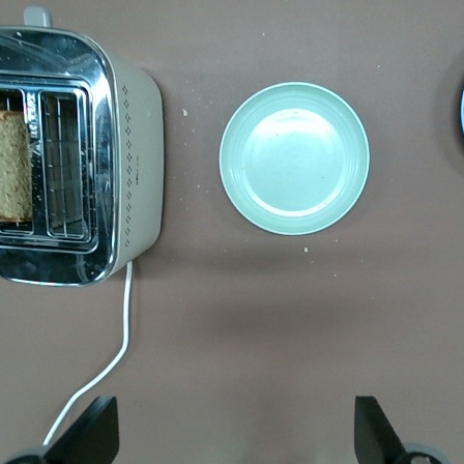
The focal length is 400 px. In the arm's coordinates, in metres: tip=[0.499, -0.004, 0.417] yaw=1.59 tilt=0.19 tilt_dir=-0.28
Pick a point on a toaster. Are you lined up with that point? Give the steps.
Toaster: pixel (90, 106)
Where the gripper would land: (272, 219)
Error right in the image ≈ -0.163 m
Error up in the image ≈ 0.140 m
Image right, in the arm's axes = (cos(yaw), sin(yaw)) = (cos(1.59), sin(1.59)) = (-0.019, 1.000)
Image up, in the arm's axes = (-sin(yaw), cos(yaw)) = (-1.000, -0.019)
Move = error right × image right + error up × image up = -0.163 × (-0.019, 1.000) + 0.140 × (-1.000, -0.019) = (-0.137, -0.166) m
New position = tip + move = (0.499, -0.004) + (-0.137, -0.166) = (0.362, -0.170) m
Distance to move = √((-0.137)² + (-0.166)²) = 0.215 m
Lined up (within 0.02 m)? 0.215 ≥ 0.02, so no
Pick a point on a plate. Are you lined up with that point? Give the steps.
Plate: pixel (295, 152)
Where the gripper would land: (272, 219)
Error right in the image ≈ 0.033 m
Error up in the image ≈ 0.090 m
Image right, in the arm's axes = (cos(yaw), sin(yaw)) = (cos(1.59), sin(1.59)) = (-0.019, 1.000)
Image up, in the arm's axes = (-sin(yaw), cos(yaw)) = (-1.000, -0.019)
Move = error right × image right + error up × image up = 0.033 × (-0.019, 1.000) + 0.090 × (-1.000, -0.019) = (-0.091, 0.031) m
New position = tip + move = (0.499, -0.004) + (-0.091, 0.031) = (0.408, 0.027) m
Distance to move = √((-0.091)² + 0.031²) = 0.096 m
Lined up (within 0.02 m)? 0.096 ≥ 0.02, so no
